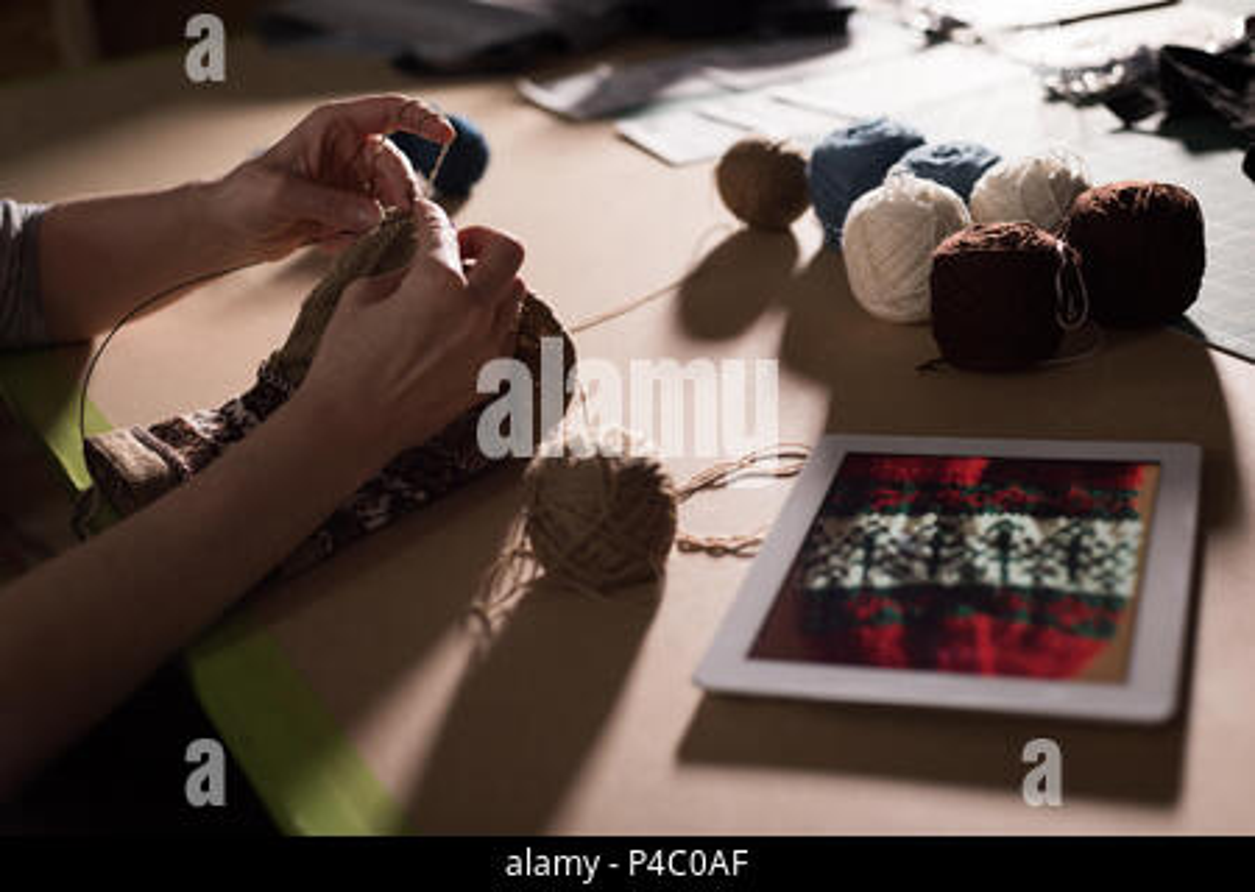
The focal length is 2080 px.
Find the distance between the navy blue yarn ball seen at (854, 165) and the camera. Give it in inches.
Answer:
55.6 inches
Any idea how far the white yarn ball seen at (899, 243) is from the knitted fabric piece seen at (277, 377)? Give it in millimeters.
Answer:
391 millimeters
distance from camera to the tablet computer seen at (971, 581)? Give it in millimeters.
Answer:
1045 millimeters
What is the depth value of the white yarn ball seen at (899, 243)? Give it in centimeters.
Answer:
129.3 centimeters
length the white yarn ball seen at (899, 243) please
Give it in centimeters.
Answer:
8.9 centimeters
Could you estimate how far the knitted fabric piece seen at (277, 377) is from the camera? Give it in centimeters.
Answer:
126.3 centimeters
